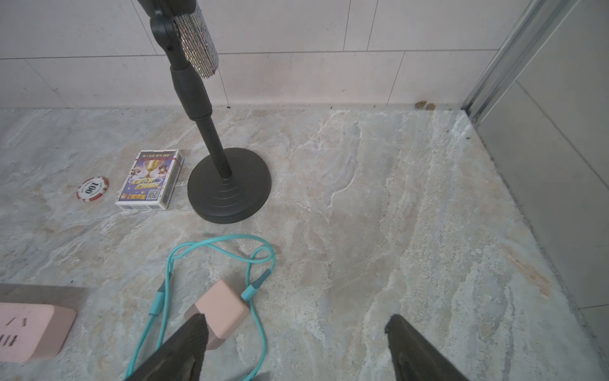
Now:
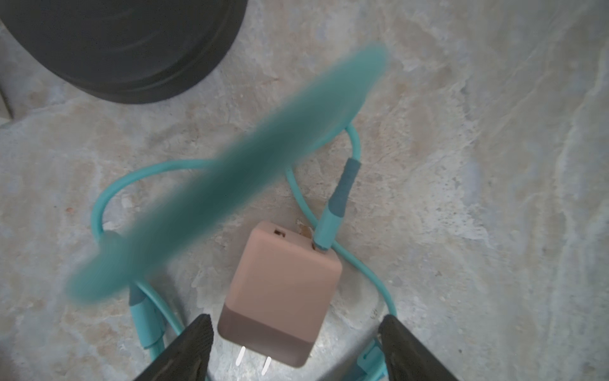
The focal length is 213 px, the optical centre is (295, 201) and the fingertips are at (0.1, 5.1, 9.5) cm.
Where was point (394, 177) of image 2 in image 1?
[290, 289]
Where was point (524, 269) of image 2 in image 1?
[340, 370]
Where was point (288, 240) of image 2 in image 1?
[230, 290]
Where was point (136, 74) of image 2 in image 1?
[214, 213]
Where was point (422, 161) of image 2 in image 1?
[304, 287]
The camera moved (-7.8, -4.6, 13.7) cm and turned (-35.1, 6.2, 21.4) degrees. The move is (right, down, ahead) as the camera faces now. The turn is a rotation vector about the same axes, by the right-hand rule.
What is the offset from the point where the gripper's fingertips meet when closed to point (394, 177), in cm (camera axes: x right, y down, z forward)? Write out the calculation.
Match in image 1: (290, 289)
Lens distortion: small
Without the rotation = (290, 289) rotated by (35.1, -6.2, -21.4) degrees = (274, 156)
Shift in x = 274 − 394 = -120 px
Pixels from centre = 274 − 295 = -21 px
Depth = (focal length × move right − pixels from centre × move ahead) / shift = (213 × (-7.8) − (-21) × 13.7) / (-120) = (-1661.4 − (-287.7)) / (-120) = -1373.7 / (-120) = 11.4 cm
Right of the camera = (x − centre x) × depth / focal length = (394 − 295) × 11.4 / 213 = 5.3 cm
Down from the camera = (y − centre y) × depth / focal length = (177 − 201) × 11.4 / 213 = -1.3 cm
From the fingertips = (right, down, depth) − fingertips = (5.3, -1.3, 11.4) − (0.1, 5.1, 9.5) = (5.2, -6.4, 1.9) cm
Would closing now pinch that exact spot? no
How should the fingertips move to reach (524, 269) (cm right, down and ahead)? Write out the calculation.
Match in image 1: (340, 370)
Lens distortion: small
Without the rotation = (340, 370) rotated by (35.1, -6.2, -21.4) degrees = (334, 197)
Shift in x = 334 − 524 = -190 px
Pixels from centre = 334 − 295 = 39 px
Depth = (focal length × move right − pixels from centre × move ahead) / shift = (213 × (-7.8) − 39 × 13.7) / (-190) = (-1661.4 − 534.3) / (-190) = -2195.7 / (-190) = 11.6 cm
Right of the camera ≈ 12.5 cm
Down from the camera ≈ 3.4 cm
From the fingertips = (right, down, depth) − fingertips = (12.5, 3.4, 11.6) − (0.1, 5.1, 9.5) = (12.4, -1.7, 2.1) cm
Would closing now pinch that exact spot? no
